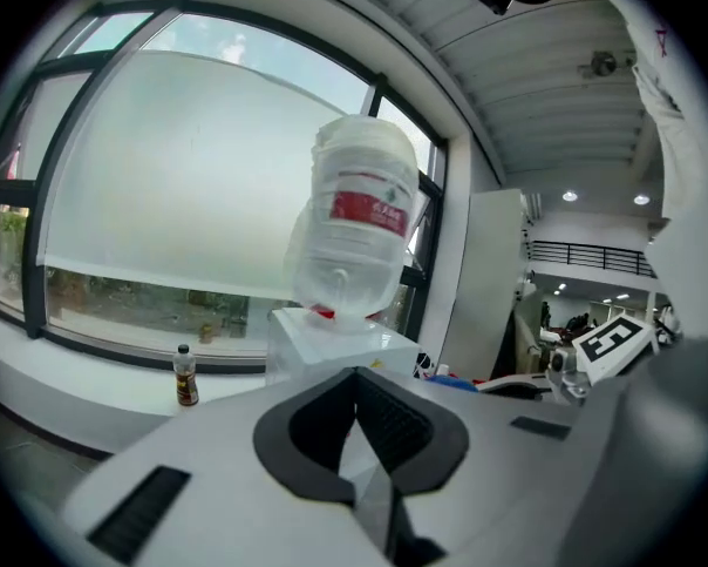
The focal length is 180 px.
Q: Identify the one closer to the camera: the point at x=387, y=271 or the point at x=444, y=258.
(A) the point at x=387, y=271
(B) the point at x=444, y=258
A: (A) the point at x=387, y=271
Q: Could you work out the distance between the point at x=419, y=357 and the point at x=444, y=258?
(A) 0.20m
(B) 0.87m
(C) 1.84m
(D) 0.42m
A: (B) 0.87m
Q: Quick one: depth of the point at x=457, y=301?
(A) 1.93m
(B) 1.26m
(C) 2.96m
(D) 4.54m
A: (B) 1.26m
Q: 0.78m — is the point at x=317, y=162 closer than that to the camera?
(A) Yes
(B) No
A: (A) Yes
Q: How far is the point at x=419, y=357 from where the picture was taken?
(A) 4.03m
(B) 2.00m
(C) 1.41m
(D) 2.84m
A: (C) 1.41m
